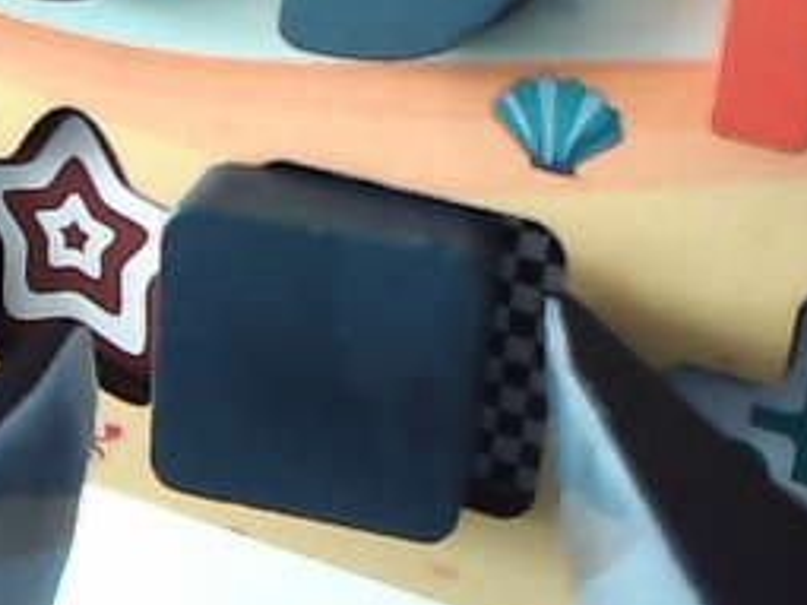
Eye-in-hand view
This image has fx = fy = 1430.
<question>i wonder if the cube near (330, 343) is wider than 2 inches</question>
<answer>No</answer>
